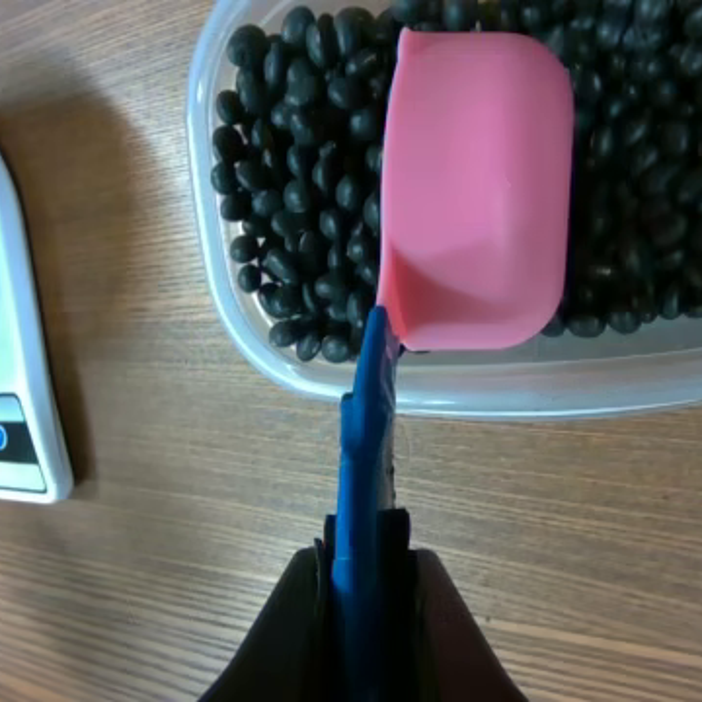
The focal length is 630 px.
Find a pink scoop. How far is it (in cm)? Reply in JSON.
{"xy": [478, 117], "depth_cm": 12.5}
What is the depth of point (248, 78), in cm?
16.5
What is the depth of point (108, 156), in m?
0.29
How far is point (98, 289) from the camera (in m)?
0.31
